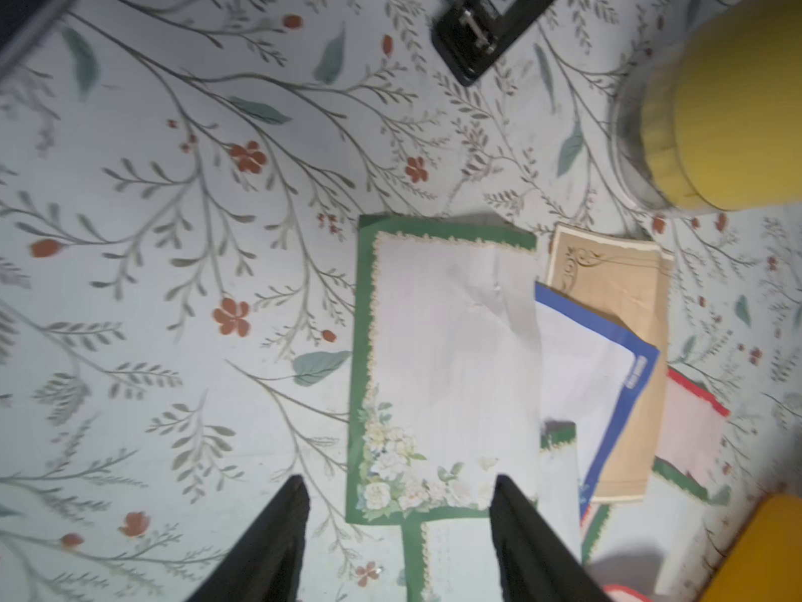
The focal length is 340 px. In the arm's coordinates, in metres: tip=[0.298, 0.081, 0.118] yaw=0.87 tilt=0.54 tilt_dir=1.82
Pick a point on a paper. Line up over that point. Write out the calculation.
Paper: at (596, 360)
Spot straight below the gripper: (338, 389)
Offset right in the image ≈ 0.174 m
Offset up in the image ≈ 0.008 m
Image right, in the arm's axes = (cos(yaw), sin(yaw)) = (cos(0.87), sin(0.87)) = (0.645, 0.764)
Image up, in the arm's axes = (-sin(yaw), cos(yaw)) = (-0.764, 0.645)
Move = offset right × image right + offset up × image up = 0.174 × (0.645, 0.764) + 0.008 × (-0.764, 0.645) = (0.106, 0.138) m
Goal = tip + move = (0.298, 0.081) + (0.106, 0.138) = (0.404, 0.219) m
Distance to move = √(0.106² + 0.138²) = 0.174 m
Lined up before moving (within 0.02 m)? 0.174 ≥ 0.02, so no
